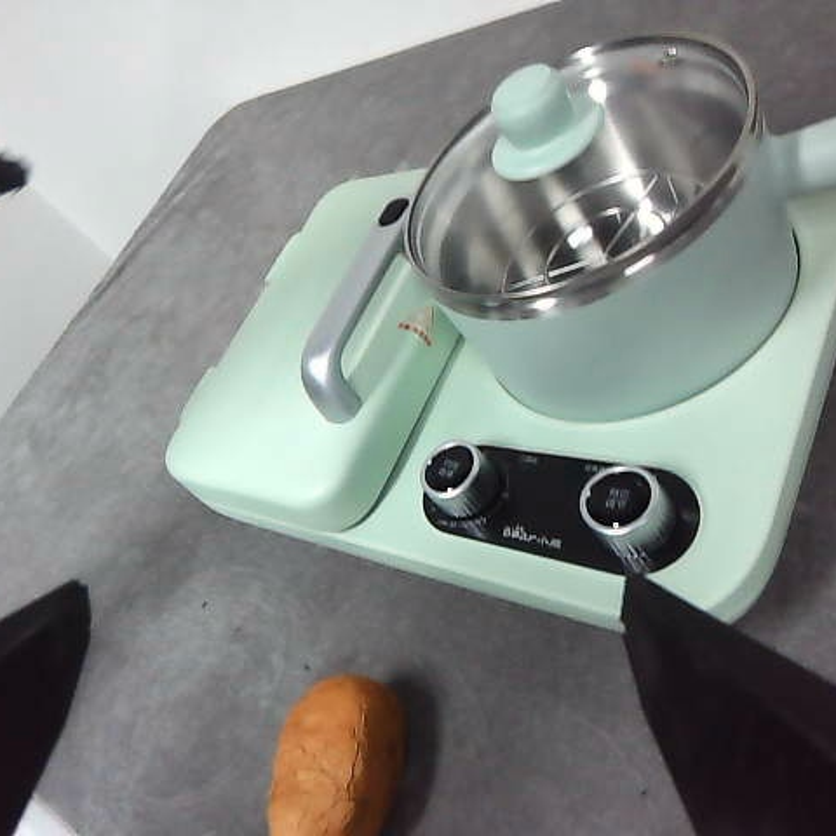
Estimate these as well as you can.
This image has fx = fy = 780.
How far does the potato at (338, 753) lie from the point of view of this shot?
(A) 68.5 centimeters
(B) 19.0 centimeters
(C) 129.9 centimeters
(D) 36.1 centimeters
D
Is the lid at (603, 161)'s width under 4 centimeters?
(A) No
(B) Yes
A
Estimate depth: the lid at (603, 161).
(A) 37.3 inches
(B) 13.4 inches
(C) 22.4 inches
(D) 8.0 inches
B
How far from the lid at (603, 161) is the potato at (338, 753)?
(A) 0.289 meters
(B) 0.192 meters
A
